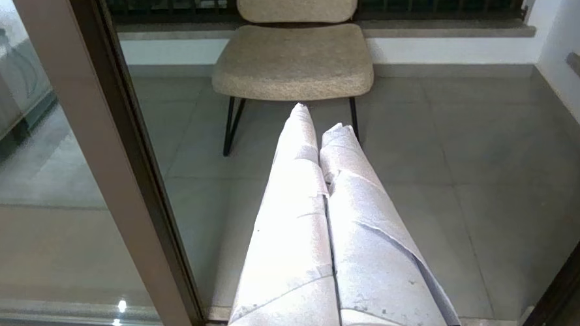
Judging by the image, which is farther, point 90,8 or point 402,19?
point 402,19

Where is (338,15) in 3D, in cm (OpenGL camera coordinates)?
(22.4, 65.7, -192.5)

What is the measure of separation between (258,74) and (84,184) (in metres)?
0.939

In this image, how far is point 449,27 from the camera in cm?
208.3

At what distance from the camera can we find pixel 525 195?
5.257 feet

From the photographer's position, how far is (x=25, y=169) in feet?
2.566

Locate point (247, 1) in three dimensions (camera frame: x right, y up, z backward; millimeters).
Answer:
(-186, 718, -1910)

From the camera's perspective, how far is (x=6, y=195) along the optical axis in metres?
0.840

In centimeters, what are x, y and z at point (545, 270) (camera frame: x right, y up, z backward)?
(82.7, -35.0, -135.4)

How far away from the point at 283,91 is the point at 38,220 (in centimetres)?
95.5

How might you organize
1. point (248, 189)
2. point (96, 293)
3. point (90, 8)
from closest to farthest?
point (90, 8)
point (96, 293)
point (248, 189)

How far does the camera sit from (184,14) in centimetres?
227.9

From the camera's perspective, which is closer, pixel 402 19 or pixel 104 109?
pixel 104 109

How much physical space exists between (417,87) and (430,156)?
52.1cm

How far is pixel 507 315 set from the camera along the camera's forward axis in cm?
126.0

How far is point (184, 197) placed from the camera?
66.94 inches

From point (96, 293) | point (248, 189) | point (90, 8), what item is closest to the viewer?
point (90, 8)

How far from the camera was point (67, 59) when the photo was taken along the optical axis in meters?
0.585

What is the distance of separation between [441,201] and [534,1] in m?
1.157

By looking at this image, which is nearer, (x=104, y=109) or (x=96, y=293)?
(x=104, y=109)

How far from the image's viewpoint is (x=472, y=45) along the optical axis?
2.172m

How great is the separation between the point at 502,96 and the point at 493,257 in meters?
0.988

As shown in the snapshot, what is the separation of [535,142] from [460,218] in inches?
23.10
